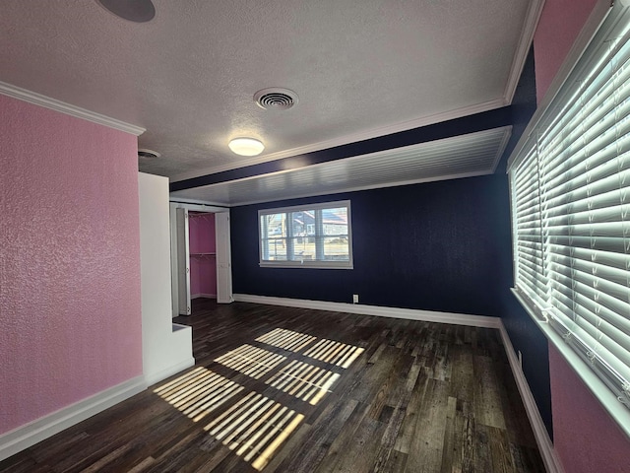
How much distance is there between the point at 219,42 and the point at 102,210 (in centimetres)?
169

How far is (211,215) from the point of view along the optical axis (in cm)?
705

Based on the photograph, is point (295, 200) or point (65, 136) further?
point (295, 200)

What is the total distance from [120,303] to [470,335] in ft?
13.2

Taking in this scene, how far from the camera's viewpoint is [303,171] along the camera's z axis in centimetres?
362

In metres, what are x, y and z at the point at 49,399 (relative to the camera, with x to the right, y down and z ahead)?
(-1.89, 1.16, 2.00)

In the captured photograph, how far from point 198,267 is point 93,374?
515 cm

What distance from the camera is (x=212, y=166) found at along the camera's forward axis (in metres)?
3.99

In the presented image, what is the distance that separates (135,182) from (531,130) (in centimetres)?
304

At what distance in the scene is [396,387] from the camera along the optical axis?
2.45 meters

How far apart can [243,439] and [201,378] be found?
1062 millimetres

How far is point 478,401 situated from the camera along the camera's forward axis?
2.21 m

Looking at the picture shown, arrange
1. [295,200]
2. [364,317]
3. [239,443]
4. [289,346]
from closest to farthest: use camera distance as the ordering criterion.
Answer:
[239,443] → [289,346] → [364,317] → [295,200]

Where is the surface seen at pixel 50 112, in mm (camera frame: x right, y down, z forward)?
(-1974, -923, 2088)

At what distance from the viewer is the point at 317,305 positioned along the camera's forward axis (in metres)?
5.48

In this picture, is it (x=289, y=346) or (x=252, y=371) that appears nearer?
(x=252, y=371)

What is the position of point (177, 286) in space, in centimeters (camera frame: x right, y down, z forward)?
(-264, 96, 538)

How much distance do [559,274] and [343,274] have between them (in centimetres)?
397

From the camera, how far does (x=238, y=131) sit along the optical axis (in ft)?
9.10

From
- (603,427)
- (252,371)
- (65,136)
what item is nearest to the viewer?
(603,427)

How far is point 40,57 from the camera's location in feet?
5.37

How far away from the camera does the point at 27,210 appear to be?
1944 millimetres

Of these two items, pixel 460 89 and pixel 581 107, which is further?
pixel 460 89
